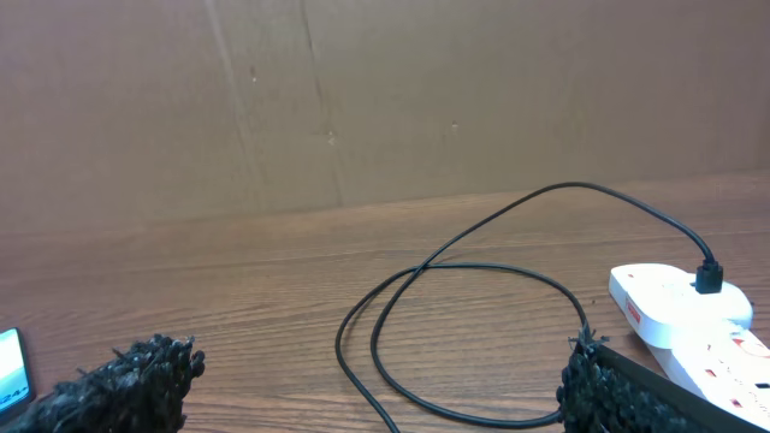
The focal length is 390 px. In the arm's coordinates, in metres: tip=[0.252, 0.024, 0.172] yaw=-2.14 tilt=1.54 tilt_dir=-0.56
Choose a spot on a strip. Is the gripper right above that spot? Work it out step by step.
Strip: at (686, 318)
Spot straight below the gripper: below the image
Offset right in the image ≈ 0.190 m
Offset up in the image ≈ 0.139 m
Image right, in the arm's axes = (cos(yaw), sin(yaw)) = (cos(-2.14), sin(-2.14)) = (-0.539, -0.842)
Image up, in the arm's axes = (-sin(yaw), cos(yaw)) = (0.842, -0.539)
Move = offset right * image right + offset up * image up = 0.190 * (-0.539, -0.842) + 0.139 * (0.842, -0.539) = (0.015, -0.235) m
Goal = tip + move = (0.252, 0.024) + (0.015, -0.235) = (0.267, -0.211) m
Distance to move = sqrt(0.015^2 + (-0.235)^2) = 0.235 m
Lined up (within 0.02 m)? 0.235 >= 0.02, so no
